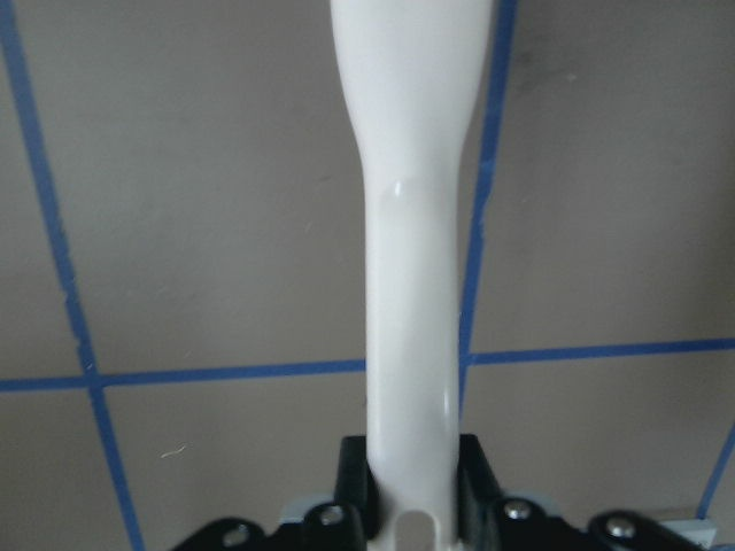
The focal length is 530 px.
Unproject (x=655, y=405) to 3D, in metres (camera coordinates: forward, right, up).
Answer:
(0.405, 0.218, -0.098)

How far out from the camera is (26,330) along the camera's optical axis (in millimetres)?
326

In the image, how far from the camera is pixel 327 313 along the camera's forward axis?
341 millimetres

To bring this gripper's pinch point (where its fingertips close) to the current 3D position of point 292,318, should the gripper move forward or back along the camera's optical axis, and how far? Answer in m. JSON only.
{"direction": "forward", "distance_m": 0.180}

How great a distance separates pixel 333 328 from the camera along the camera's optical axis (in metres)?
0.35

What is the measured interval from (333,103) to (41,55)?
0.477 ft

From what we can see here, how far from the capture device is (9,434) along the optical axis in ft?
1.17

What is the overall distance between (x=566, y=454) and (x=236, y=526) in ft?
1.22

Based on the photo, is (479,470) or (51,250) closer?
(479,470)

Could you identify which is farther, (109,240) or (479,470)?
(109,240)

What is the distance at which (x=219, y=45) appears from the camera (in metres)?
0.27

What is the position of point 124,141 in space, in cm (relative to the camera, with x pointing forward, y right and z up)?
(28.3, -13.0, 7.2)

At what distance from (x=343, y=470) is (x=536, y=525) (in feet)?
0.16

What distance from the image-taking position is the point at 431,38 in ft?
0.42

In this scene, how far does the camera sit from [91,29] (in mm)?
258

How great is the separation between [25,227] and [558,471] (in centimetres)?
41.0

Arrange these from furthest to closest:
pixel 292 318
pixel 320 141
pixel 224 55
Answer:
1. pixel 292 318
2. pixel 320 141
3. pixel 224 55

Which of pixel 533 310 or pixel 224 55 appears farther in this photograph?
pixel 533 310

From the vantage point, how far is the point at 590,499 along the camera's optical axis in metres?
0.45

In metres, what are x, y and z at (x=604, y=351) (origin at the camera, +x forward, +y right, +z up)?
(0.378, 0.167, -0.053)

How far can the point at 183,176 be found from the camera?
0.965 ft

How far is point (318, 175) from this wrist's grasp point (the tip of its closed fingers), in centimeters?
18.7

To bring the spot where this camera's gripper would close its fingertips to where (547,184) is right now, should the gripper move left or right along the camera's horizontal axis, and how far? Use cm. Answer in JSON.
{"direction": "right", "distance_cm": 9.4}

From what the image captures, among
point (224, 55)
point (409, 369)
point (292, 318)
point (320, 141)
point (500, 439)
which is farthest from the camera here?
point (500, 439)

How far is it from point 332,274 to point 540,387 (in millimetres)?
177

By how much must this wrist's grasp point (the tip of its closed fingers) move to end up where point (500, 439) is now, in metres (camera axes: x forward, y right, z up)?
(0.244, 0.087, -0.065)

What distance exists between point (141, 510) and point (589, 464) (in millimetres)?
349
